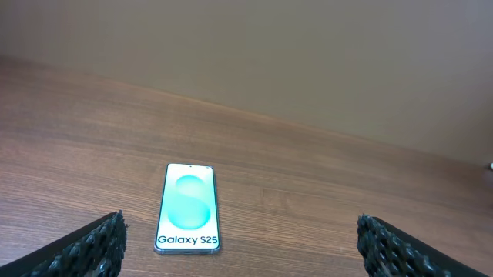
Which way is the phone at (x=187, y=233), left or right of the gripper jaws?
Left
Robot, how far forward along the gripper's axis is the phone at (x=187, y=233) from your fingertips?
Roughly 0.131 metres
